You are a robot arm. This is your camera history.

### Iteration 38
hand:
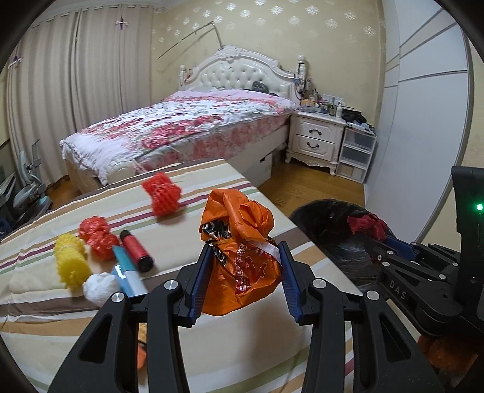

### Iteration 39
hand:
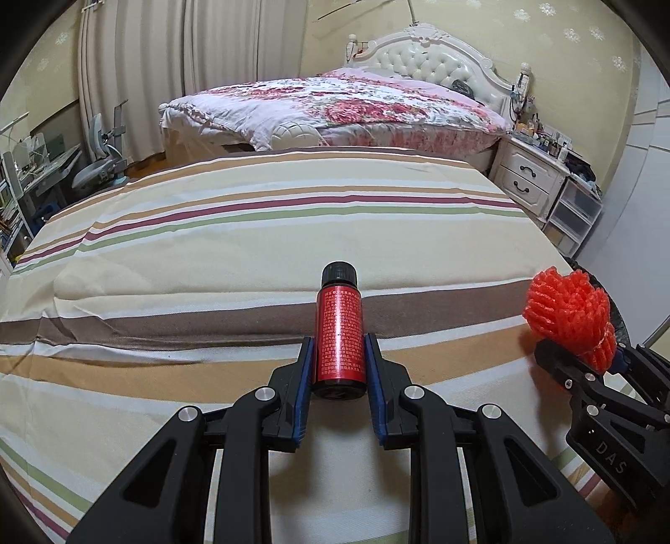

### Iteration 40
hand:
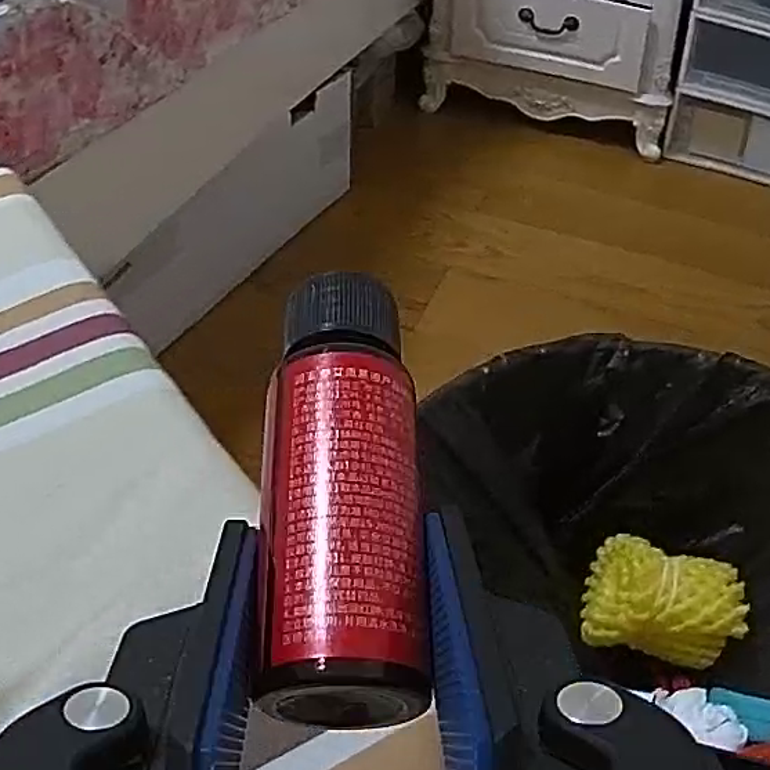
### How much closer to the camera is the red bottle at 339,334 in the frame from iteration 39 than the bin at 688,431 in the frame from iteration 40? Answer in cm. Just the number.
27.3

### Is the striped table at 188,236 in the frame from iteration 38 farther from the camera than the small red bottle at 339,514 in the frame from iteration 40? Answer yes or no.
yes

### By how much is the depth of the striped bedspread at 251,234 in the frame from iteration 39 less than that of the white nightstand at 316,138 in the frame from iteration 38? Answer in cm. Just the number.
140.5

